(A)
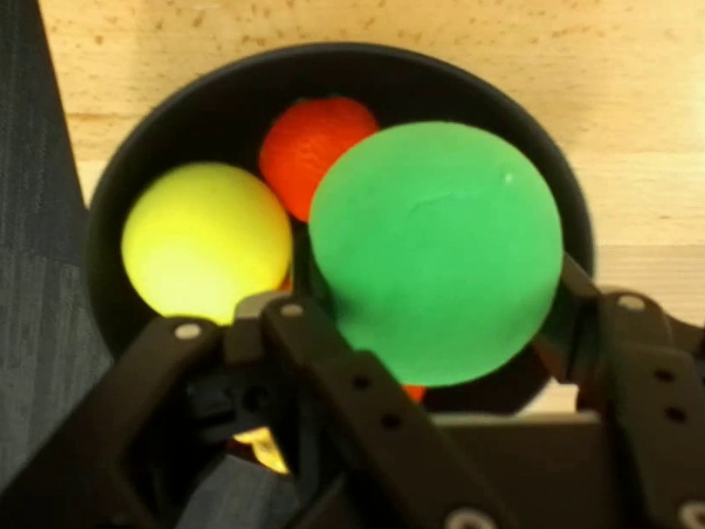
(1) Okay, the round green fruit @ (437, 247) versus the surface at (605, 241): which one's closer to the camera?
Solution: The round green fruit @ (437, 247)
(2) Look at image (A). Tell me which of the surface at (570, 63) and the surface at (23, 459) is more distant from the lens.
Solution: The surface at (23, 459)
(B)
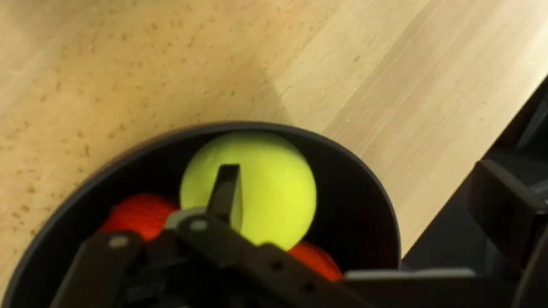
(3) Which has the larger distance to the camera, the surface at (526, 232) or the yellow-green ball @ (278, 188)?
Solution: The yellow-green ball @ (278, 188)
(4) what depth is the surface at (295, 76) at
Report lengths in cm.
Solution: Approximately 22.5 cm
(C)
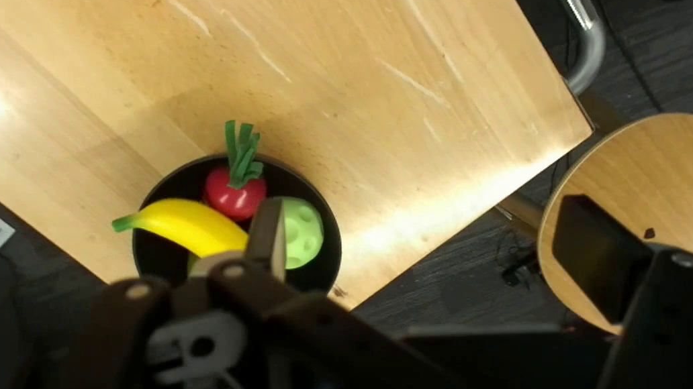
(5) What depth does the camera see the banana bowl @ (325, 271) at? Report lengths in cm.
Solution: Approximately 43.5 cm
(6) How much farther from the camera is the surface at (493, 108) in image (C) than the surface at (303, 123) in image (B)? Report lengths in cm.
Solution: 21.0 cm
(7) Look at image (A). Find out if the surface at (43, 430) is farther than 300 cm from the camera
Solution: No
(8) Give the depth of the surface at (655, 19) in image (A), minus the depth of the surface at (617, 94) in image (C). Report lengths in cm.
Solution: -113.5 cm
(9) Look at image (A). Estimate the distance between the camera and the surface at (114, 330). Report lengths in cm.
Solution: Approximately 22.6 cm
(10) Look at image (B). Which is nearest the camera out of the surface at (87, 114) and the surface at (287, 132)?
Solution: The surface at (287, 132)
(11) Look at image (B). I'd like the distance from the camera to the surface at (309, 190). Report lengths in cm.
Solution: Approximately 17.7 cm
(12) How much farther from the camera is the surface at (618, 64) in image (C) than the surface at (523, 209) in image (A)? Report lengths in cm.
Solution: 119.7 cm
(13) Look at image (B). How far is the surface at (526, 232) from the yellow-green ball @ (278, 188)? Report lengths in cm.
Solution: Approximately 8.9 cm
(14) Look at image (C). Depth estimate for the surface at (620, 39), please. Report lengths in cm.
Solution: Approximately 131.7 cm
